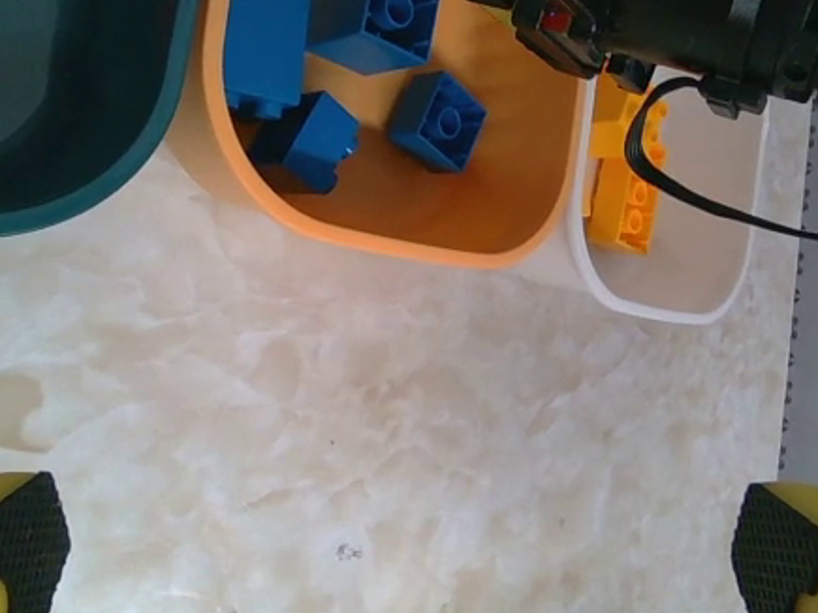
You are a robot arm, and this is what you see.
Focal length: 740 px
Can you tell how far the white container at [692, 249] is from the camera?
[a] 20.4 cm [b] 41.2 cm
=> [b] 41.2 cm
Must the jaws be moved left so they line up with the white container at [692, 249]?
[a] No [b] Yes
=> [a] No
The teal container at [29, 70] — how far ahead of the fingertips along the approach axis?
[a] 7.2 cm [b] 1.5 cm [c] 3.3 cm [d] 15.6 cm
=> [d] 15.6 cm
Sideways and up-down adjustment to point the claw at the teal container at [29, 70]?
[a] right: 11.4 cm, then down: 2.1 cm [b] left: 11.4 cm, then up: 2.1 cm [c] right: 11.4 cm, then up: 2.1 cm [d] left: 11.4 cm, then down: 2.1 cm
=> [b] left: 11.4 cm, then up: 2.1 cm
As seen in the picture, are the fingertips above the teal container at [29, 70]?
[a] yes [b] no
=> [b] no
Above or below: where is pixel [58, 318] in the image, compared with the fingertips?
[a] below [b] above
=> [b] above
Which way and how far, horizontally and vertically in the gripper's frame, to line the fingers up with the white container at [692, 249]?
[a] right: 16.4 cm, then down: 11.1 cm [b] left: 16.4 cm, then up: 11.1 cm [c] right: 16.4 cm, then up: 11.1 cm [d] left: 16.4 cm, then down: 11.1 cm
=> [a] right: 16.4 cm, then down: 11.1 cm
